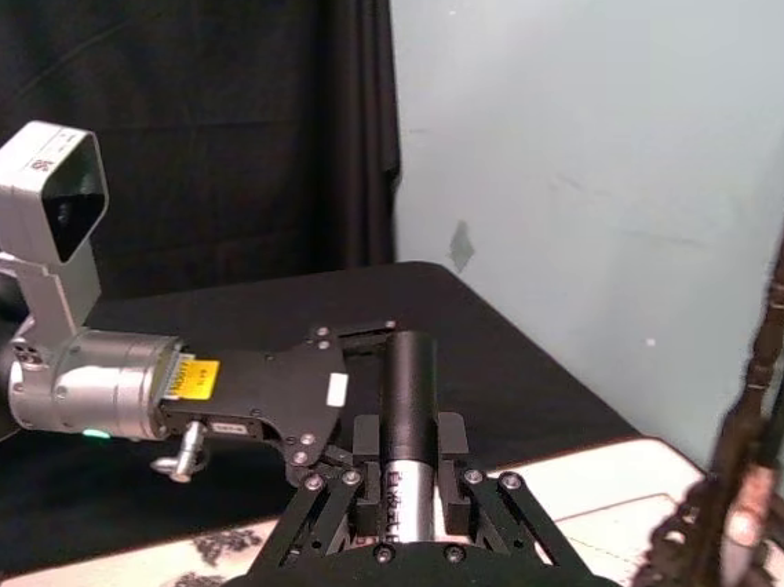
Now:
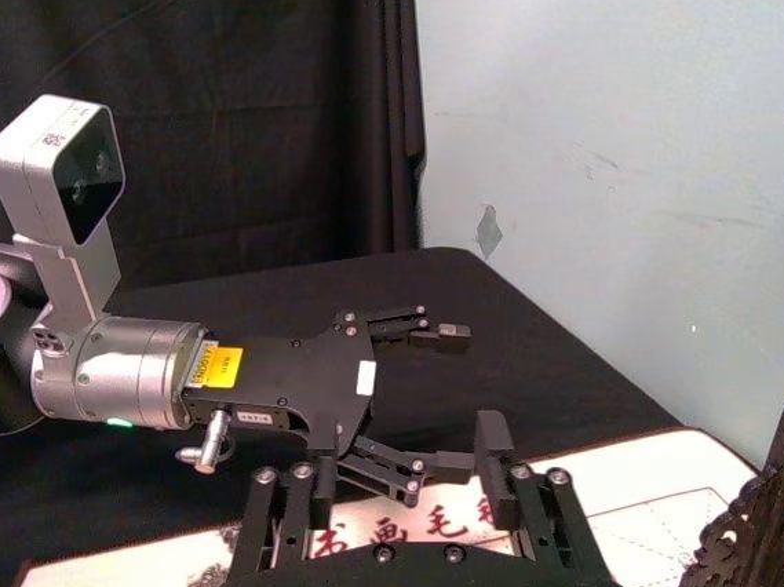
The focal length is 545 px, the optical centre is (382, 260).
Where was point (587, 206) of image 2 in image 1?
[553, 224]
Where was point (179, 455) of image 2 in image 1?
[155, 465]
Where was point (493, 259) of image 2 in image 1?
[466, 274]
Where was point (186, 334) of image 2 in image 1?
[164, 347]
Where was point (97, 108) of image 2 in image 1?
[83, 134]
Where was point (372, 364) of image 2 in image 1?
[344, 376]
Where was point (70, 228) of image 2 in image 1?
[56, 247]
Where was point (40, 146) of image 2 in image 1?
[29, 171]
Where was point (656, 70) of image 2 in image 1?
[615, 99]
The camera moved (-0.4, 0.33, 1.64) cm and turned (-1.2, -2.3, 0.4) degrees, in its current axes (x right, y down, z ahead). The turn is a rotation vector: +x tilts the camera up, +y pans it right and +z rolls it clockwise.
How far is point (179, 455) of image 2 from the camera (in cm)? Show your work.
In image 1: (155, 465)
Lens distortion: small
Without the rotation = (155, 465) rotated by (1.2, 2.3, -0.4) degrees = (183, 450)
Parallax in y = 450 − 455 = -5 px, too small to triangulate
Depth by eye ≈ 27.2 cm
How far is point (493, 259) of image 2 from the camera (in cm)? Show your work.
In image 1: (466, 274)
Lens distortion: small
Without the rotation = (466, 274) rotated by (1.2, 2.3, -0.4) degrees = (489, 262)
Parallax in x = 489 − 493 = -4 px, too small to triangulate
Depth by eye ≈ 70.9 cm
